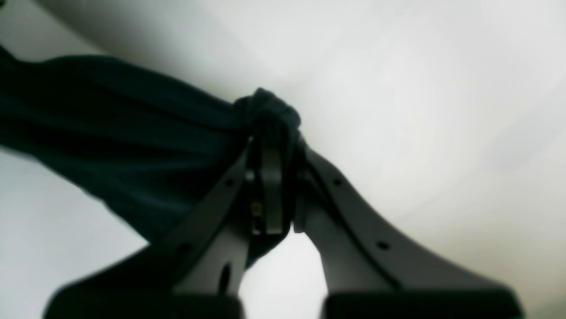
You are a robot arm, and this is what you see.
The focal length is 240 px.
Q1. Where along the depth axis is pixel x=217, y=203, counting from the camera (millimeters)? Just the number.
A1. 75

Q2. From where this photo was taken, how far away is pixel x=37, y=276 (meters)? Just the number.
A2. 0.288

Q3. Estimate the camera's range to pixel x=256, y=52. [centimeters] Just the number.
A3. 46.1

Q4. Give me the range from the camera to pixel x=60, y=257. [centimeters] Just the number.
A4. 30.8

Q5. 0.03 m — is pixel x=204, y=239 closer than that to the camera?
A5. No.

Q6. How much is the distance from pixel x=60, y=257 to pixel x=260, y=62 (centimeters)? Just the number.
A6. 42.8

